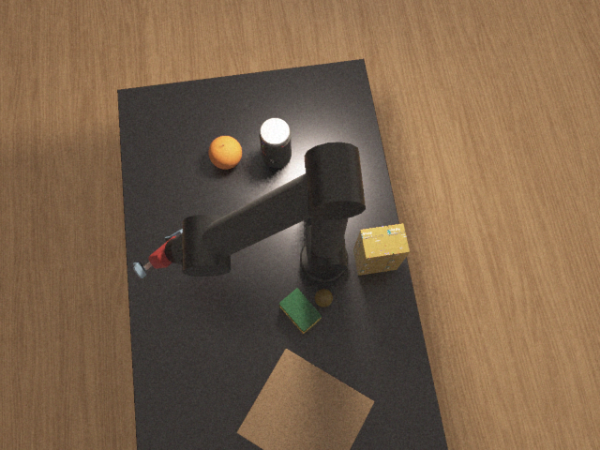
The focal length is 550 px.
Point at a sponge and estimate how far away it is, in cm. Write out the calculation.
Pixel: (300, 310)
Opposite edges: (287, 296), (312, 325)
Size in the image = √((312 - 287)² + (325 - 296)²) = 38 px
True size ≈ 8.6 cm
Depth = focal length · true size / size in the image = 550 · 8.6 / 38 = 124.5 cm
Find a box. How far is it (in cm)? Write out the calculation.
Pixel: (305, 410)
Opposite edges: (260, 391), (352, 444)
Size in the image = √((352 - 260)² + (444 - 391)²) = 106 px
True size ≈ 22.1 cm
Depth = focal length · true size / size in the image = 550 · 22.1 / 106 = 114.7 cm
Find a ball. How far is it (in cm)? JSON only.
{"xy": [323, 297], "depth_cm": 127.6}
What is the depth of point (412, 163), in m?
2.127
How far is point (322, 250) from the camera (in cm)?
113.2
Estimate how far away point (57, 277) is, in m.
1.982
